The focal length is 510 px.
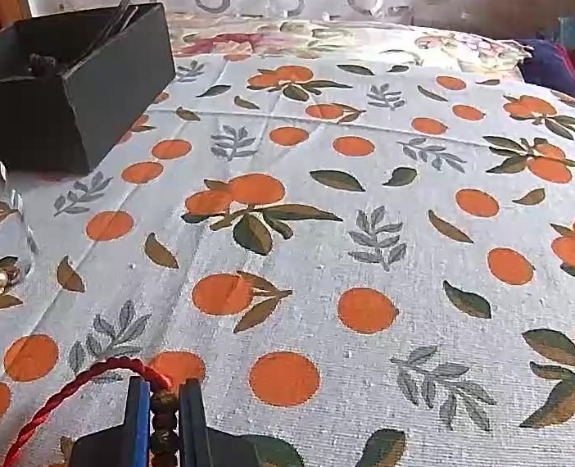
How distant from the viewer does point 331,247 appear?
201 millimetres

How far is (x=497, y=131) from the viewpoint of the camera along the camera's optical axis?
281mm

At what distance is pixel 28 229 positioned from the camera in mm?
212

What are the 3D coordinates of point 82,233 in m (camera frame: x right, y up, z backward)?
(-0.090, 0.000, -0.209)

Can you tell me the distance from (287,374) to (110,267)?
0.282ft

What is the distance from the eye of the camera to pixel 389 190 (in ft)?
0.760

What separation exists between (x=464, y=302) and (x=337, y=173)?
0.304ft

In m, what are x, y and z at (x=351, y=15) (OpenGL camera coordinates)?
(0.312, 0.919, -2.009)

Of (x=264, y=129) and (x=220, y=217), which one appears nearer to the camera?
(x=220, y=217)

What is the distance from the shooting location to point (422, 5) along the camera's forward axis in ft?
6.331

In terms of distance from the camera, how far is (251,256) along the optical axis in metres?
0.197

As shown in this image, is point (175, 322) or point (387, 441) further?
point (175, 322)

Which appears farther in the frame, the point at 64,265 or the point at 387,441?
the point at 64,265

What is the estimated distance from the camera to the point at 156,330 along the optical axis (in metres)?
0.167

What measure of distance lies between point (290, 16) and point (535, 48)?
1.151 metres

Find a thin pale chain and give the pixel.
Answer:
(15, 218)

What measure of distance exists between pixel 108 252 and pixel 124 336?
47 mm

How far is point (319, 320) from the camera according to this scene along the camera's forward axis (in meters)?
0.172
